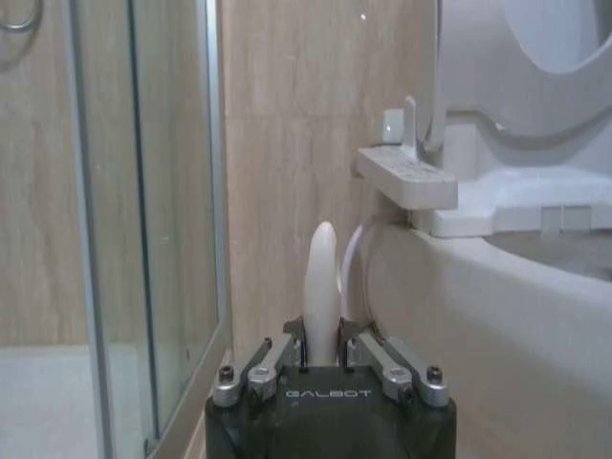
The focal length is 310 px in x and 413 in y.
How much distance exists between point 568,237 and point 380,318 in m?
0.333

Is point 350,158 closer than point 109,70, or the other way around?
point 109,70

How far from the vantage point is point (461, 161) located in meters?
0.509

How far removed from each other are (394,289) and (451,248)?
0.168 m

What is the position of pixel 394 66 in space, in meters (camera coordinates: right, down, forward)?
(0.233, -0.333, 0.825)

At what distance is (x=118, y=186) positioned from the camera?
402 mm

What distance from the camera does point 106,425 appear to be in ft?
1.338

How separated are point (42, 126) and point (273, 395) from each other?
3.215 ft

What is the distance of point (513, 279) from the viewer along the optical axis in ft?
1.060

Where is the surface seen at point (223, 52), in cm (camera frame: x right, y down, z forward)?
(-22.0, -35.7, 81.6)

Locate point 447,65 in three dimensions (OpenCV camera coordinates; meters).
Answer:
(0.217, -0.195, 0.478)

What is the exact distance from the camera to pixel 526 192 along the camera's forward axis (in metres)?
0.494

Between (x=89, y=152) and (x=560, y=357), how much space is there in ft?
1.694

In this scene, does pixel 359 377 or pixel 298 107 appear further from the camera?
pixel 298 107

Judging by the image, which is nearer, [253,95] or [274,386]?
[274,386]

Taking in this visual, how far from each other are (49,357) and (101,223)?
2.110 feet

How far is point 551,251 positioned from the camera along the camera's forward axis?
491mm

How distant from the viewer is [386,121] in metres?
0.676

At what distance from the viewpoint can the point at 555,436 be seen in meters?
0.285

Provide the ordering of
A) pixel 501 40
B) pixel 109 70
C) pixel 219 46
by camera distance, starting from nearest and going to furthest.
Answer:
pixel 109 70, pixel 501 40, pixel 219 46

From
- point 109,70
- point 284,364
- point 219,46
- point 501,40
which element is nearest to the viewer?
point 284,364

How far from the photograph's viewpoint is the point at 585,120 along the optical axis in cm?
49.6

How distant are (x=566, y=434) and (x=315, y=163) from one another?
65.3 cm
